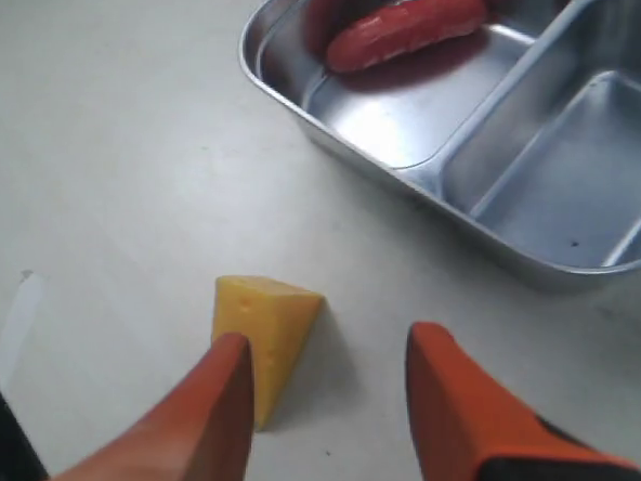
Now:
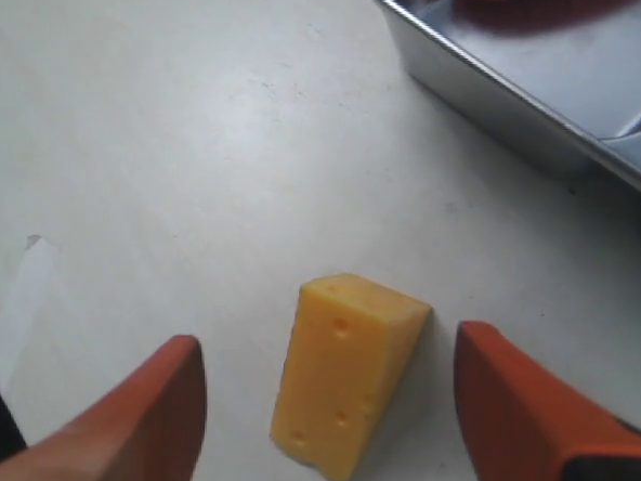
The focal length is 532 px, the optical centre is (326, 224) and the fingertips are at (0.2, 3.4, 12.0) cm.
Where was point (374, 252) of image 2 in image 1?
[282, 262]
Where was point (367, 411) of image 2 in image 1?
[270, 364]
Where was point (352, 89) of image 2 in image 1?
[268, 147]
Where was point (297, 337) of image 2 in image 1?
[217, 316]
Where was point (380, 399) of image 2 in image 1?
[280, 355]
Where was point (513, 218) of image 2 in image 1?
[377, 230]
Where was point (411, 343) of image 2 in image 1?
[307, 320]
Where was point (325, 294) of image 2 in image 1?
[234, 283]
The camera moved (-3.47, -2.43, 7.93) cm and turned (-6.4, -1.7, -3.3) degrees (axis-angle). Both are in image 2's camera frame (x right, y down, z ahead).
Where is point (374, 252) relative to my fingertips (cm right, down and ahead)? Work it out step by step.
In image 1: (282, 262)
Lens distortion: small
Corrected for the turn = (282, 262) rotated by (6.4, 1.7, 3.3) degrees = (298, 200)
Shift in x = 298 − 374 = -76 px
Pixels from centre = 298 − 326 = -28 px
Depth = (focal length × move right − pixels from centre × move ahead) ÷ shift = (532 × (-3.47) − (-28) × 7.93) ÷ (-76) = (-1846.04 − (-222.04)) ÷ (-76) = -1624 ÷ (-76) = 21.4 cm
Right of the camera = (x − centre x) × depth ÷ focal length = (374 − 326) × 21.4 ÷ 532 = 1.9 cm
Down from the camera = (y − centre y) × depth ÷ focal length = (252 − 224) × 21.4 ÷ 532 = 1.1 cm
Offset = (right, down, depth) − fingertips = (1.9, 1.1, 21.4) − (0.2, 3.4, 12.0) = (1.7, -2.3, 9.4) cm
Is that point where the fingertips would close? no
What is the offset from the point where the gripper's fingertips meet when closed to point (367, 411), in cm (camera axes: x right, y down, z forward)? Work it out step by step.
In image 1: (270, 364)
Lens distortion: small
Corrected for the turn = (270, 364) rotated by (6.4, 1.7, 3.3) degrees = (281, 299)
Shift in y = 299 − 411 = -112 px
Pixels from centre = 299 − 224 = 75 px
Depth = (focal length × move down − pixels from centre × move ahead) ÷ shift = (532 × (-2.43) − 75 × 7.93) ÷ (-112) = (-1292.76 − 594.75) ÷ (-112) = -1887.51 ÷ (-112) = 16.9 cm
Right of the camera = (x − centre x) × depth ÷ focal length = (367 − 326) × 16.9 ÷ 532 = 1.3 cm
Down from the camera = (y − centre y) × depth ÷ focal length = (411 − 224) × 16.9 ÷ 532 = 5.9 cm
Offset = (right, down, depth) − fingertips = (1.3, 5.9, 16.9) − (0.2, 3.4, 12.0) = (1.1, 2.5, 4.9) cm
Is that point where the fingertips would close? no
